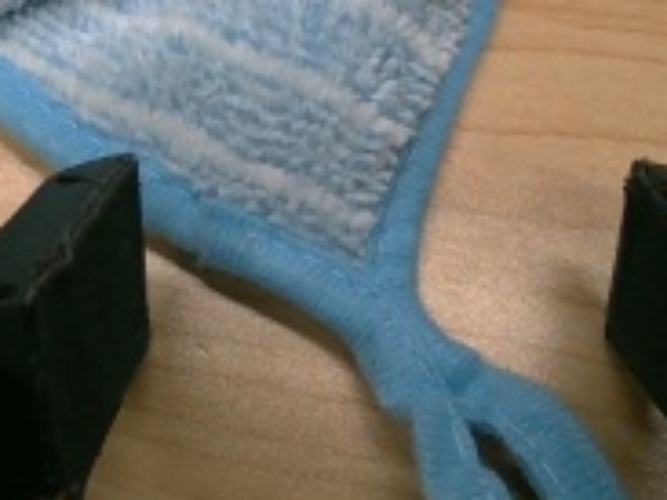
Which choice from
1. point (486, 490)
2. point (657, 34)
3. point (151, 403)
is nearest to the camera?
point (486, 490)

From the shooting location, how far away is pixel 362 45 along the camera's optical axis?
11.4cm

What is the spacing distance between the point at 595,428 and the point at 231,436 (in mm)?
46

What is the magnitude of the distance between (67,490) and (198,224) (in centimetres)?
4.5

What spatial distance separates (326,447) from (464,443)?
2.2cm

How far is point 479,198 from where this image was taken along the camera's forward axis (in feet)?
0.374

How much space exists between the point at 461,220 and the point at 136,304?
0.048 m

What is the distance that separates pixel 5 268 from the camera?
68 millimetres

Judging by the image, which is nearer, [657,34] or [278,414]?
[278,414]

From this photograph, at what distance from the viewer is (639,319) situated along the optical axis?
0.283ft

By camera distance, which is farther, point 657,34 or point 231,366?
point 657,34

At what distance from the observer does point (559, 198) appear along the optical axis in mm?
114

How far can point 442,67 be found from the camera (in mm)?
119

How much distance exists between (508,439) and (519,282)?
0.030 metres

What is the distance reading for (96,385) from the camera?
75 millimetres

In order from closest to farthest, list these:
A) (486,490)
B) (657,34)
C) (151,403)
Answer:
(486,490) → (151,403) → (657,34)

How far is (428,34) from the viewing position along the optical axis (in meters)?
0.120

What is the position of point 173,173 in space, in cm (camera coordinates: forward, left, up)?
(10.2, 2.1, 1.0)

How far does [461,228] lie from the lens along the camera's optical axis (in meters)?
0.112

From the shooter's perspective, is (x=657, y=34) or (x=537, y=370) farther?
(x=657, y=34)

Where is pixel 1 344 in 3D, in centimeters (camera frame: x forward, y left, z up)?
(6.4, 2.7, -0.8)

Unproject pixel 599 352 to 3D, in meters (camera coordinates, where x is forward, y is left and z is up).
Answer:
(0.106, -0.035, -0.013)

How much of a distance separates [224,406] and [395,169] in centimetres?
4.0
